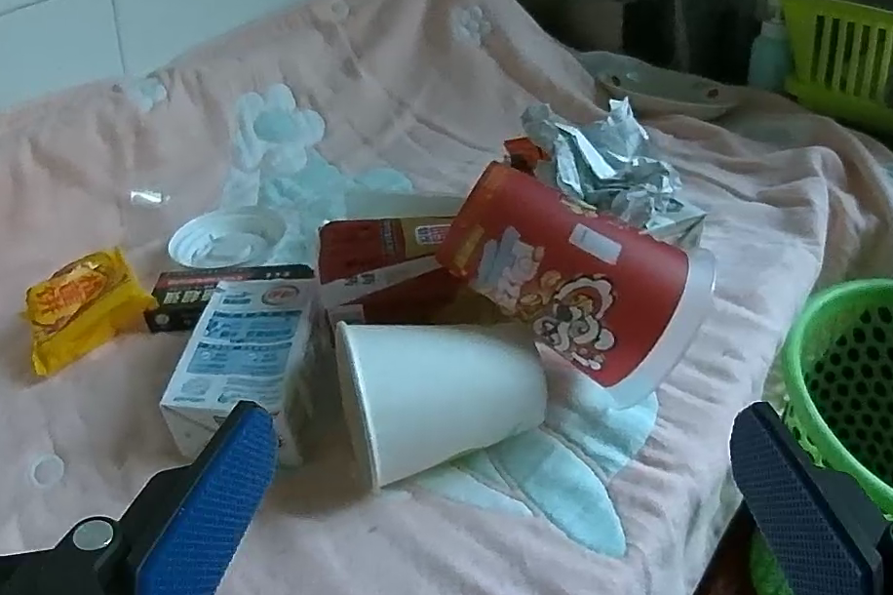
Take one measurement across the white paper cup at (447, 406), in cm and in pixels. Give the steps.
Real span ~ 6.1 cm
Edges: (425, 324), (461, 458)
Span in the image = sqrt((461 - 425)**2 + (458 - 324)**2) = 139 px
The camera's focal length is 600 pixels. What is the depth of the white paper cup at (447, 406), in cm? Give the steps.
Distance from the camera = focal length * real span / span in the image = 600 * 6.1 / 139 = 26.3 cm
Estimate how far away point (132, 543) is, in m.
0.066
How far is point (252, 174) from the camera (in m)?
0.541
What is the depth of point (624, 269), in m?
0.258
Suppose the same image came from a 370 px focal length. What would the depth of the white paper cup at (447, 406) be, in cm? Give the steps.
Distance from the camera = focal length * real span / span in the image = 370 * 6.1 / 139 = 16.2 cm
